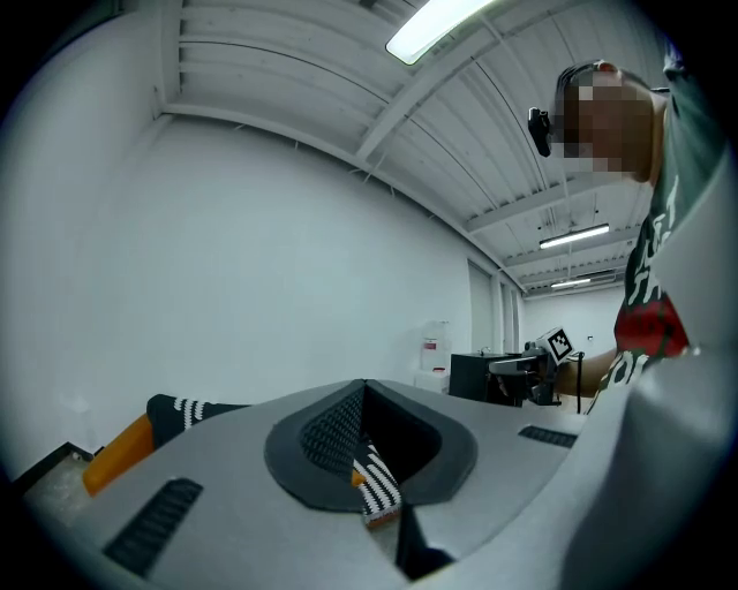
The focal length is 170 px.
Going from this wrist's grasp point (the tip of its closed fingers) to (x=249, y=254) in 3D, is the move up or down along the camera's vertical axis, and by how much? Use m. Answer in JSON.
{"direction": "up", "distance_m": 0.300}

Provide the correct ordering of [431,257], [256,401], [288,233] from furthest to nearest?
1. [431,257]
2. [288,233]
3. [256,401]

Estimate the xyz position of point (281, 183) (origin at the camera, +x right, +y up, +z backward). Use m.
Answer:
(-0.611, 0.807, -1.060)

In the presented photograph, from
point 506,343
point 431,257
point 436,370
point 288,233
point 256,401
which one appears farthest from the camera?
point 506,343

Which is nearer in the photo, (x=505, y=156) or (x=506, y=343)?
(x=505, y=156)

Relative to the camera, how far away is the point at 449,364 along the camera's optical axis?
1266mm

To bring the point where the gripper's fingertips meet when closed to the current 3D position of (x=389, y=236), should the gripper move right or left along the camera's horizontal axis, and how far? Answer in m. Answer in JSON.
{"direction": "right", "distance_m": 0.195}

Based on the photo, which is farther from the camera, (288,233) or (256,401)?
(288,233)

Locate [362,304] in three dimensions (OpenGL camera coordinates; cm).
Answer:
(-3.0, -7.1, -127.7)

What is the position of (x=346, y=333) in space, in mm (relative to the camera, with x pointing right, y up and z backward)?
(-139, -265, -1177)

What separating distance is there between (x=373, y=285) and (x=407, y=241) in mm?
644

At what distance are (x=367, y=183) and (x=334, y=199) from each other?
444mm

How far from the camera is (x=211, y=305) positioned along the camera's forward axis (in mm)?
761

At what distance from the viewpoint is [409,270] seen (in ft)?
5.232

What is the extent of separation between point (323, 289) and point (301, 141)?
120.3 cm

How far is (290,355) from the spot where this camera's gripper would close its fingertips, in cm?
101.6

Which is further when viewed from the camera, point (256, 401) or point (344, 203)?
point (344, 203)

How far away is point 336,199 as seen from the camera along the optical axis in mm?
1285

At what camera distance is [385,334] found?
1348 millimetres

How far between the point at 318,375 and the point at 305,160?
1.636m

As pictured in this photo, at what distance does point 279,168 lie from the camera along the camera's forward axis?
1059 mm

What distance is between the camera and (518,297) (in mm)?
3900

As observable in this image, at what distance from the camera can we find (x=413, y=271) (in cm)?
161.9

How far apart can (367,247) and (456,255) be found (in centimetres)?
140.2

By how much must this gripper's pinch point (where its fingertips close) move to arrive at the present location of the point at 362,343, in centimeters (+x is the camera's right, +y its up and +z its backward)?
(-3.7, -29.9, -111.9)

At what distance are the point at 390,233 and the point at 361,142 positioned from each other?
85.2cm

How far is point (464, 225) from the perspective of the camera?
204.5 centimetres
